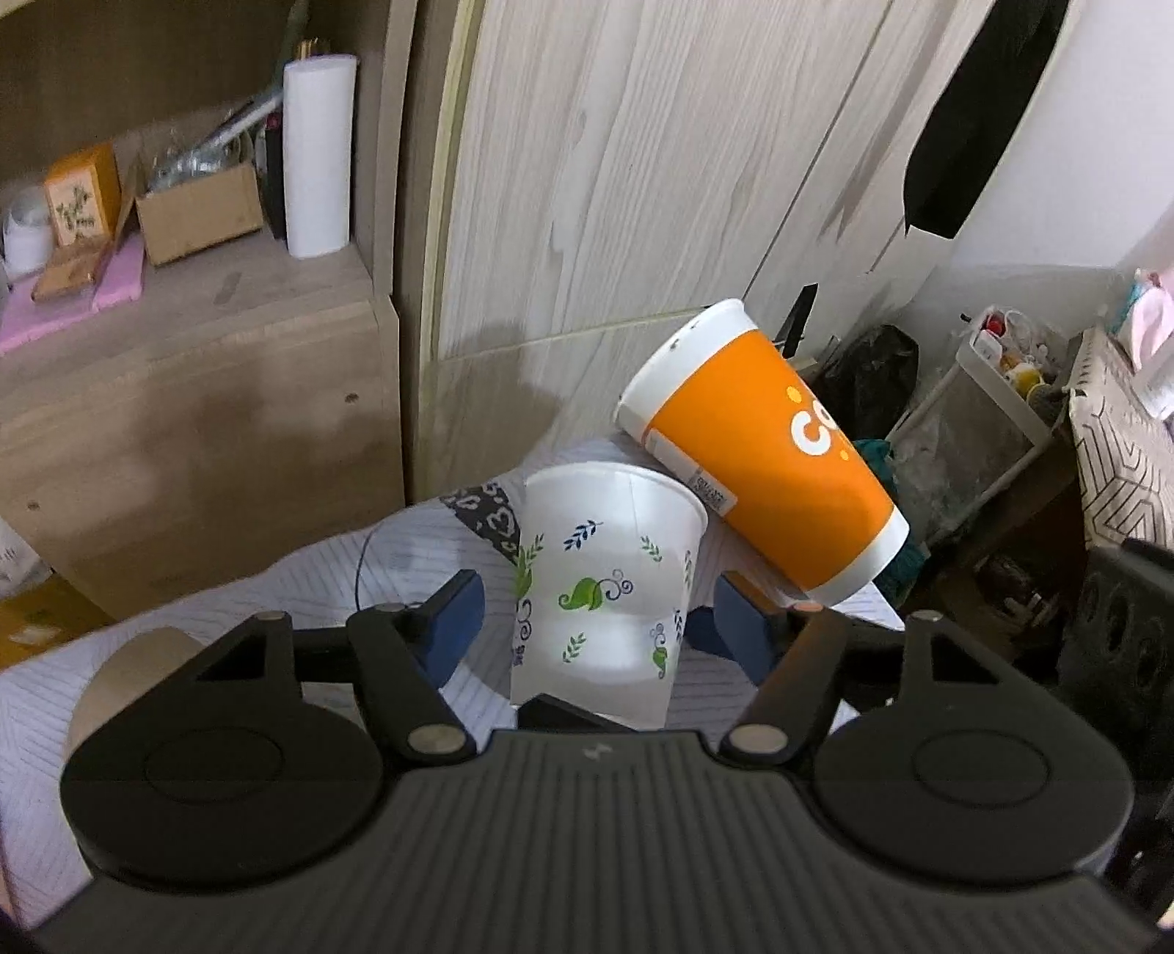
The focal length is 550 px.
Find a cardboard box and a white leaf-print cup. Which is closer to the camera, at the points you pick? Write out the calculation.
Cardboard box: at (199, 213), depth ≈ 34.7 cm
White leaf-print cup: at (606, 588), depth ≈ 15.8 cm
Depths: 15.8 < 34.7
Closer: white leaf-print cup
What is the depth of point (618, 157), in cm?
36.3
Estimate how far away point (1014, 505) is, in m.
0.695
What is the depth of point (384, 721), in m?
0.062
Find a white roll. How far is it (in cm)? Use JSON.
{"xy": [318, 158], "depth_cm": 34.4}
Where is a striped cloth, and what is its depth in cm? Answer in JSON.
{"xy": [412, 544], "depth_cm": 20.7}
